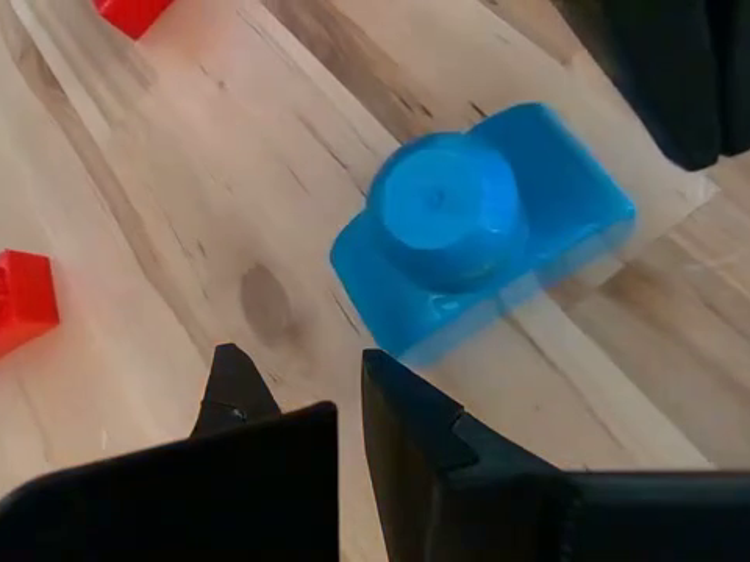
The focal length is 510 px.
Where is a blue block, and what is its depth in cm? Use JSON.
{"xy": [500, 208], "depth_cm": 8.3}
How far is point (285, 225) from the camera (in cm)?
16.6
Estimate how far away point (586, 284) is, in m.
0.12
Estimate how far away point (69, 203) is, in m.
0.21
